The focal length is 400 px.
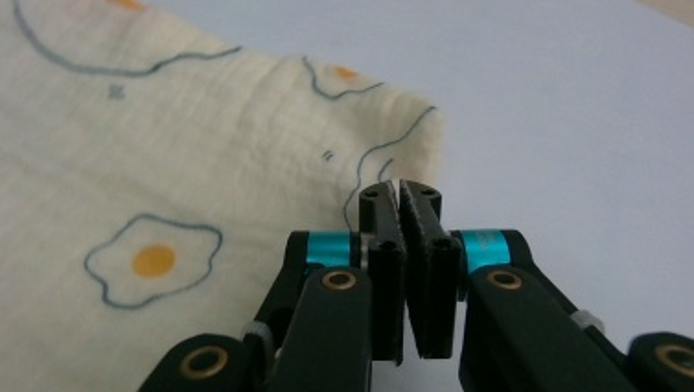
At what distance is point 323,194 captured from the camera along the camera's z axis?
123mm

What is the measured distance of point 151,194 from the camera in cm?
11.5

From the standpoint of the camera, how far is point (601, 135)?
153 millimetres

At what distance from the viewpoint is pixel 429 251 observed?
0.07 meters

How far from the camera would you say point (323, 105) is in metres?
0.14

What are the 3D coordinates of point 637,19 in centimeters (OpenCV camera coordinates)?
(14.2, -8.7, 19.3)

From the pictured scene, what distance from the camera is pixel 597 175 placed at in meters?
0.14

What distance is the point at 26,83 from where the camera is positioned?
12.5cm

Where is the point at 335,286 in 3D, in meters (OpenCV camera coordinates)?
(-0.002, 0.015, 0.067)

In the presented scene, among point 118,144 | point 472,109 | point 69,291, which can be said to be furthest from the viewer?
point 472,109

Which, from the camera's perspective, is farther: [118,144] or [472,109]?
[472,109]

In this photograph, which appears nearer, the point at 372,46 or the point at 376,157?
the point at 376,157

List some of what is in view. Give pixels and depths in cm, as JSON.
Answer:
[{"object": "cloth", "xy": [150, 138], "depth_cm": 12.3}]

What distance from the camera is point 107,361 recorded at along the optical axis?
9.4 cm

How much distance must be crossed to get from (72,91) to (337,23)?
95 millimetres

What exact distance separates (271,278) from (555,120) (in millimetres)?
121

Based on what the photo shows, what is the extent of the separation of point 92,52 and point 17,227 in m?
0.06

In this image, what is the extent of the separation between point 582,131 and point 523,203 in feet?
0.15
